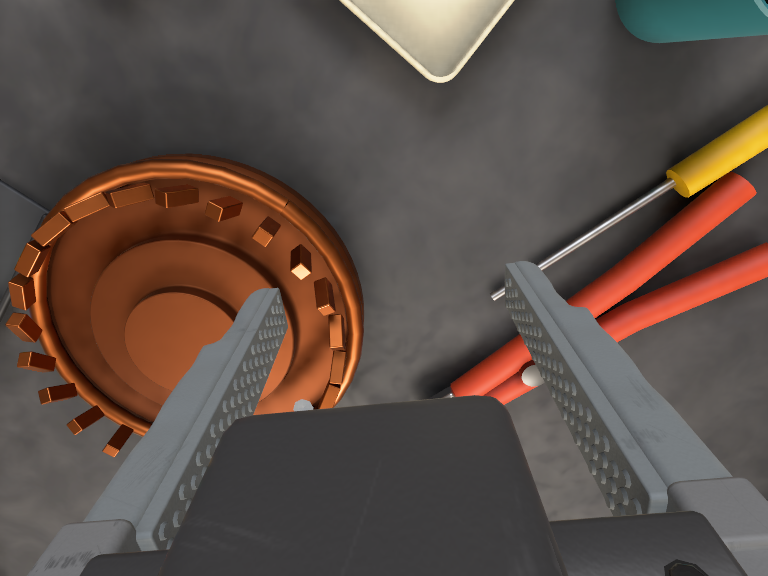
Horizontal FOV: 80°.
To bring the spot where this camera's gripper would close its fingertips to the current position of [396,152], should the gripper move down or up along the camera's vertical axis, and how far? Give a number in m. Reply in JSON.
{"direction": "up", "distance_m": 0.092}

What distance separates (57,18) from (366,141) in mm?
194

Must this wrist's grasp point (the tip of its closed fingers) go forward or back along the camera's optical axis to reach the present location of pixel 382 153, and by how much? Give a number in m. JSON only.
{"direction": "forward", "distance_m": 0.134}

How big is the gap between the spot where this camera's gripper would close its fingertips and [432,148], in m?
0.165

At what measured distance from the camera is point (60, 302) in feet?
1.065

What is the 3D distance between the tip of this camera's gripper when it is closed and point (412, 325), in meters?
0.191

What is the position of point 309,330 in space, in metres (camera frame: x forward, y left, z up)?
(0.331, 0.054, -0.031)

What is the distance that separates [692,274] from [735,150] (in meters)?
0.090

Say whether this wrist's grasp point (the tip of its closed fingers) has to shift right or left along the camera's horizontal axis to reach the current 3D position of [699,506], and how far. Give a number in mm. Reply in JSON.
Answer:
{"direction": "right", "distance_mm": 43}

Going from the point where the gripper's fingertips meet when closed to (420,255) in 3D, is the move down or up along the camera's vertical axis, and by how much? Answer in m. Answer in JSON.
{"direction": "up", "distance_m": 0.026}

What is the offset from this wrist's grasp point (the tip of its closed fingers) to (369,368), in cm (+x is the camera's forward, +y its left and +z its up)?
(20.5, 1.5, -6.3)

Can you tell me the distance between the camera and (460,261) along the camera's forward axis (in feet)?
1.096

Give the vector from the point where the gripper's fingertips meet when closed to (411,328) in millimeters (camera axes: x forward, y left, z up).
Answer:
(189, -18, -29)

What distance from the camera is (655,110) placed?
0.952ft

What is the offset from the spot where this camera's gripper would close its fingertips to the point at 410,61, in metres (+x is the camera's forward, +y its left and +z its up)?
(0.092, -0.012, 0.131)

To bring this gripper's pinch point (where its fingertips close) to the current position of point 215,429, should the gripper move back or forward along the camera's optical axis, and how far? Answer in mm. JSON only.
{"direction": "back", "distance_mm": 66}

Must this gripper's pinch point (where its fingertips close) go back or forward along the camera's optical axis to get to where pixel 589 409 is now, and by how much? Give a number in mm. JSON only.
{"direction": "back", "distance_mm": 74}

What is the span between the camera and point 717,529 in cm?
6.4

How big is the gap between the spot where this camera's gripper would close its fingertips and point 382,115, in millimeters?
168

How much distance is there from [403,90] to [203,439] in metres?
0.249
